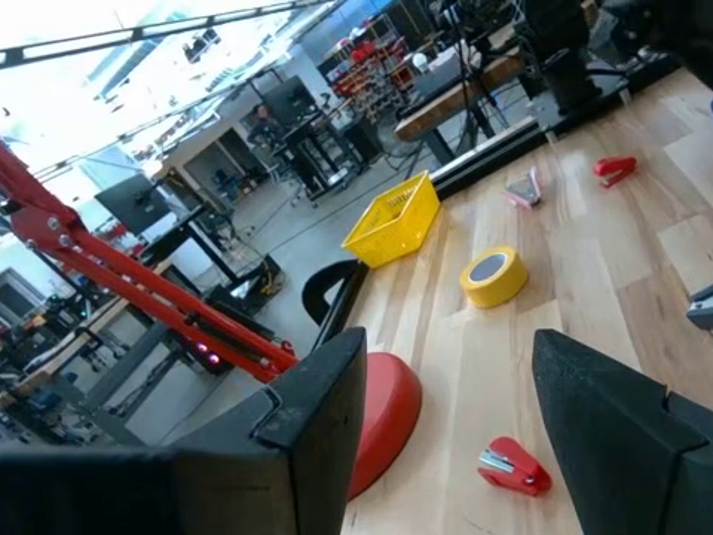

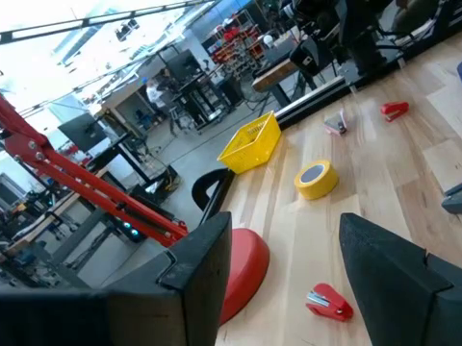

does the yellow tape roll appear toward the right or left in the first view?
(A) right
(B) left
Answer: A
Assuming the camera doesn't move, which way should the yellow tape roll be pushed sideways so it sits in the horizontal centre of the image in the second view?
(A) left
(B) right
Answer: A
